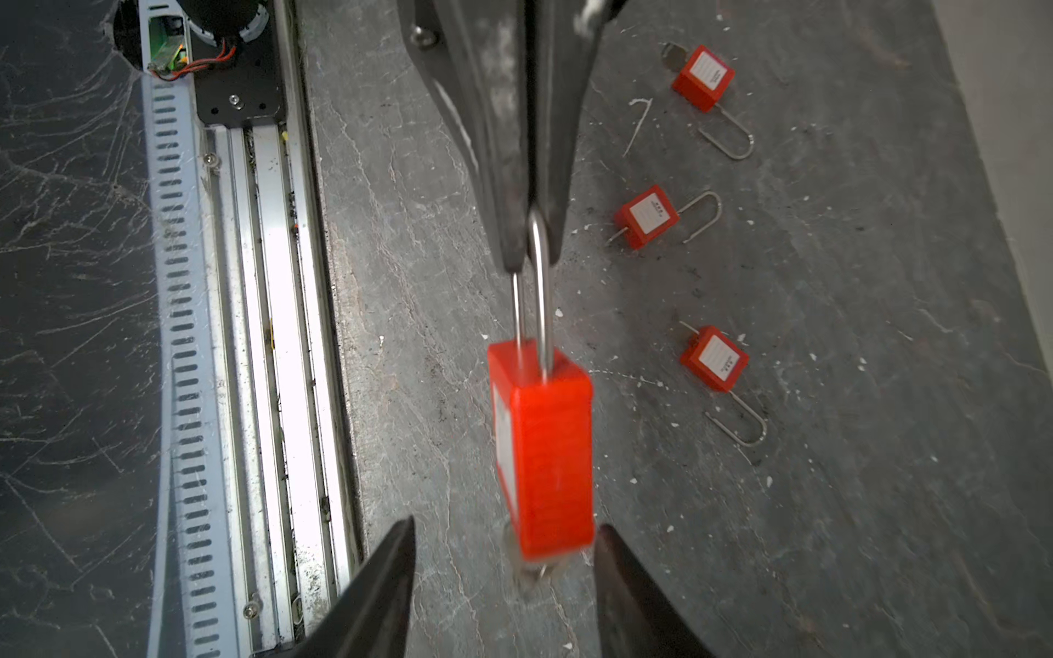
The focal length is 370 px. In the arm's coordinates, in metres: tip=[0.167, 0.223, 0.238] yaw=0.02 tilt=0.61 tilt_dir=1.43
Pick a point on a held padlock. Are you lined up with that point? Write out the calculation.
Held padlock: at (543, 451)
Where the gripper would land if it went straight down: (471, 428)
Offset right in the picture ≈ 0.009 m
Offset up in the picture ≈ 0.022 m, after correcting for the viewing angle (in raw pixels, the point is below the landing spot)
Picture right, in the arm's axes = (cos(yaw), sin(yaw)) = (cos(0.02), sin(0.02)) = (1.000, 0.020)
Picture up, in the arm's axes = (-sin(yaw), cos(yaw)) = (-0.020, 1.000)
Move = offset right × picture right + offset up × picture up = 0.009 × (1.000, 0.020) + 0.022 × (-0.020, 1.000) = (0.009, 0.022) m
Goal = tip + move = (0.167, 0.223) + (0.009, 0.022) = (0.176, 0.245) m
Length of the move = √(0.009² + 0.022²) = 0.024 m
Lined up (within 0.02 m)? 0.024 ≥ 0.02, so no
